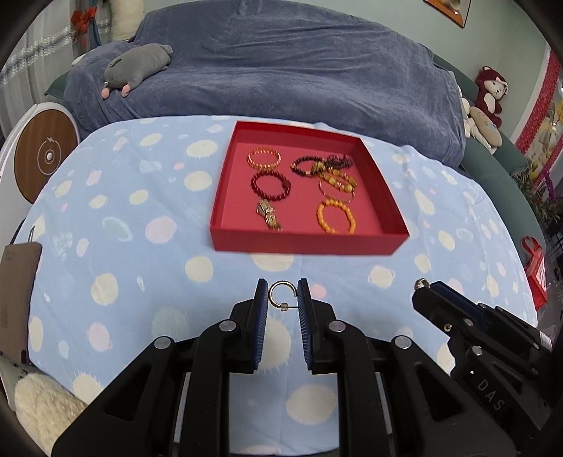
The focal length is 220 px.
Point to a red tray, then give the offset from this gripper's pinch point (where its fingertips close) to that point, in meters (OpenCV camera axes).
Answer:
[303, 242], offset (0.023, -0.019, 0.107)

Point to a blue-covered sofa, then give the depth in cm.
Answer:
(281, 70), 90.7 cm

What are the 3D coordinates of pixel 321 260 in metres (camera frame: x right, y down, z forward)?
(0.048, 0.039, 0.261)

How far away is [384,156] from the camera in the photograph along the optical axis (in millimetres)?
451

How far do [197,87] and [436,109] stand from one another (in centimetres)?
133.5

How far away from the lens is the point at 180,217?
0.27m

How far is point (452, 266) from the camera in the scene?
0.28 metres

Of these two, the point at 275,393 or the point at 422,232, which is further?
the point at 422,232

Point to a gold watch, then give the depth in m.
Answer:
[269,215], 0.285 m

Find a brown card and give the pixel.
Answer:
[15,288]

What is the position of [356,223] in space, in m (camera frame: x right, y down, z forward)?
(0.111, -0.008, 0.308)

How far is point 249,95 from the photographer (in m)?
0.75

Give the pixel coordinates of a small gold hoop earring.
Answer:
[278,286]

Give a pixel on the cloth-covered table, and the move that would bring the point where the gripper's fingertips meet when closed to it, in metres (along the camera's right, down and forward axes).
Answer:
(123,246), offset (-0.207, -0.011, 0.097)

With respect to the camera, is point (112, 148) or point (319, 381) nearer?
point (319, 381)

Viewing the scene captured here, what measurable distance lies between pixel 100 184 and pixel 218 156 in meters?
0.23

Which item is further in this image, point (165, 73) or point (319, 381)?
point (165, 73)

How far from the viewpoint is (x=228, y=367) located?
0.07 metres

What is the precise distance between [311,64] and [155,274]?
3.985ft

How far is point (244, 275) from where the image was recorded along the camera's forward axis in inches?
9.30

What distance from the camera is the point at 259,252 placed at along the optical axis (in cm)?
25.1

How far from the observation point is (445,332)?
0.299ft

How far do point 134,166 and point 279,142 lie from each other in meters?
0.28
